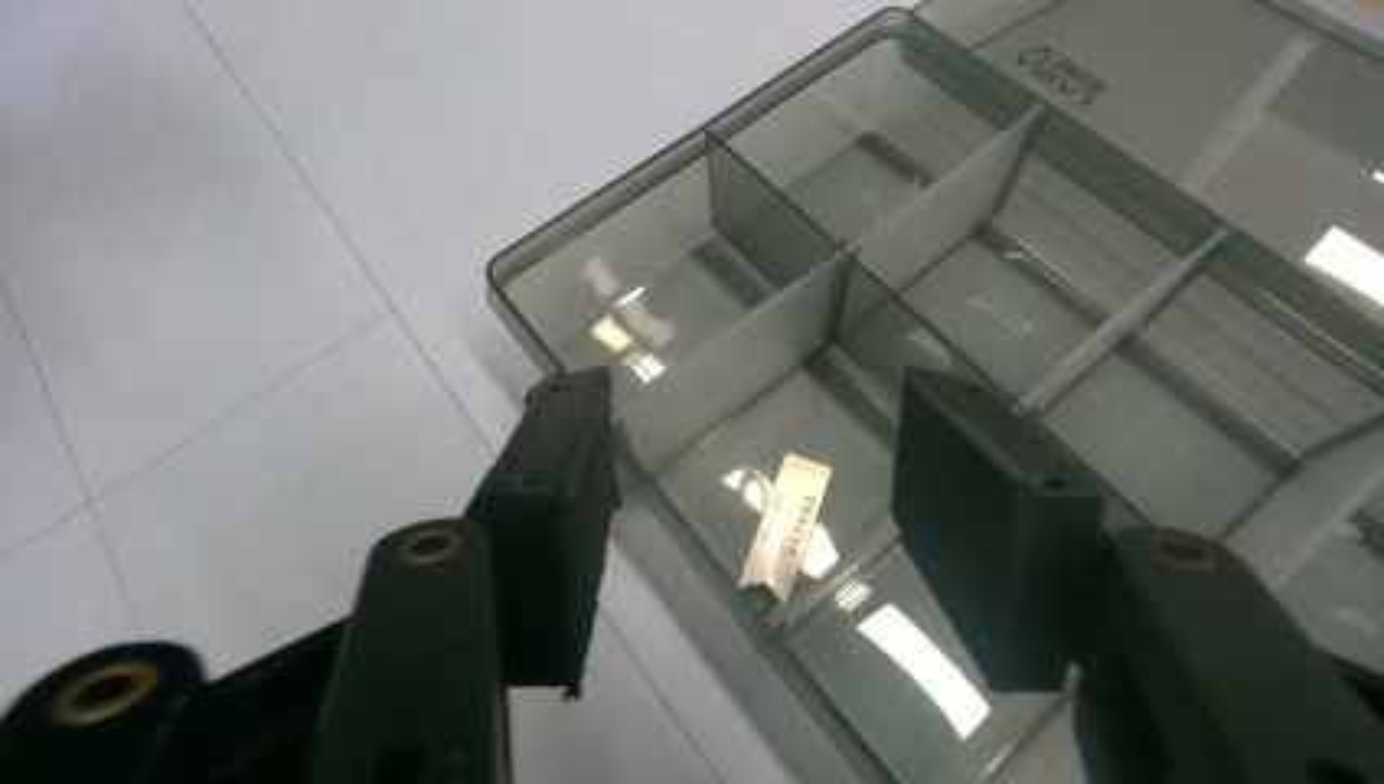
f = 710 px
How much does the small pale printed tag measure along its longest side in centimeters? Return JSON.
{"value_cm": 3.3}

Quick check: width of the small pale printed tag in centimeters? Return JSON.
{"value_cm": 1.2}

